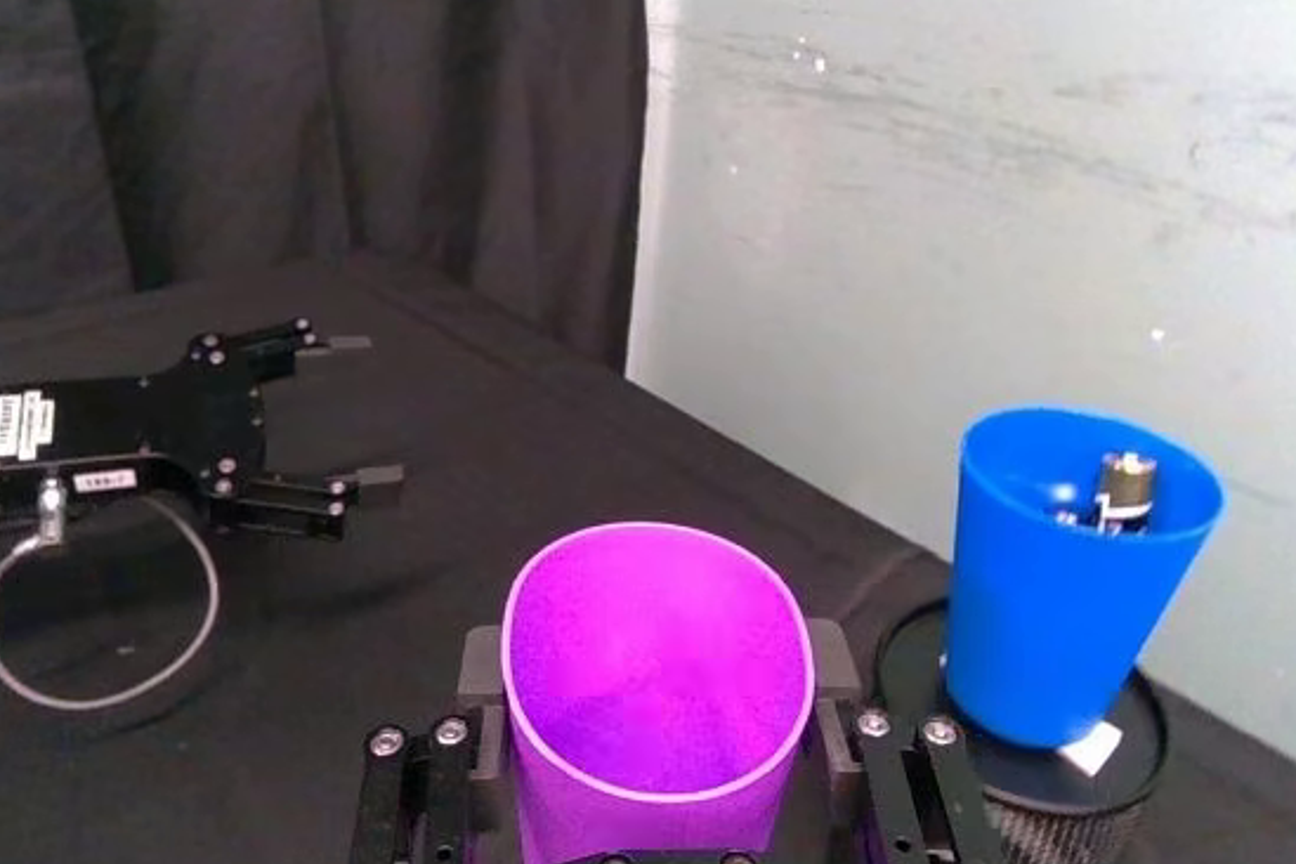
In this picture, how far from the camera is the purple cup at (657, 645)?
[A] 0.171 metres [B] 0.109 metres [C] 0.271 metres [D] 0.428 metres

A

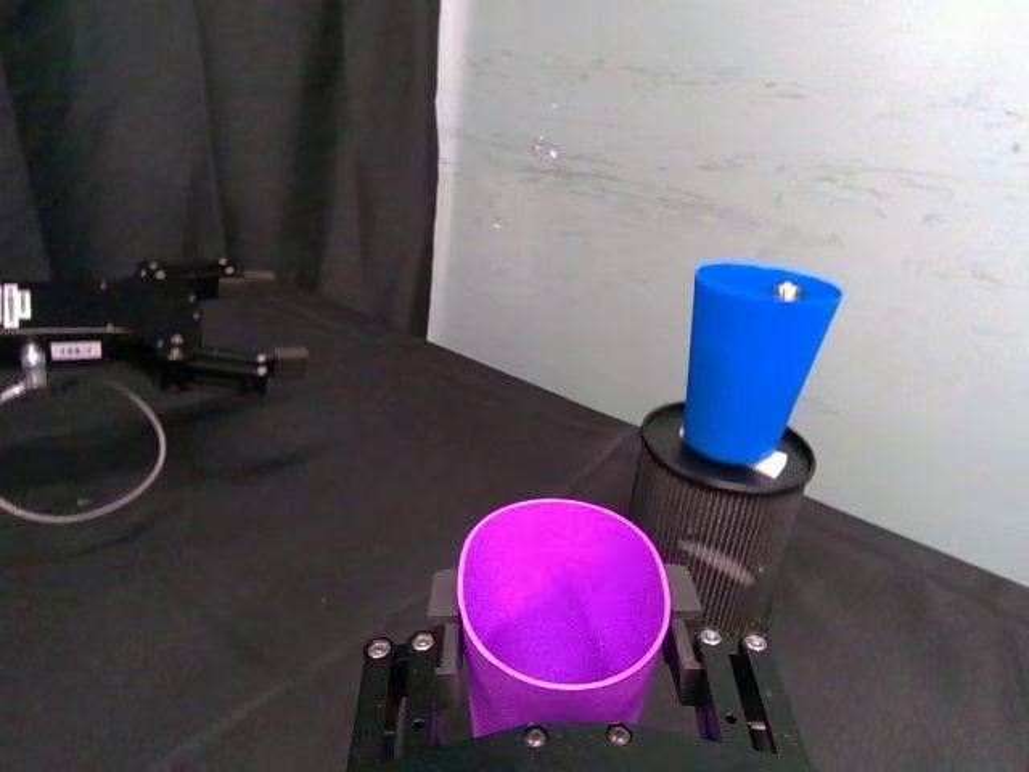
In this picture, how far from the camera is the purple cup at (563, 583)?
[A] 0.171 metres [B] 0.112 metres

A

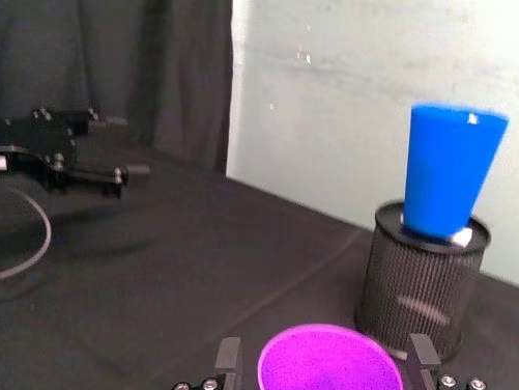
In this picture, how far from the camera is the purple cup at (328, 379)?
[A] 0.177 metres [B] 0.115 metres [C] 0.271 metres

A

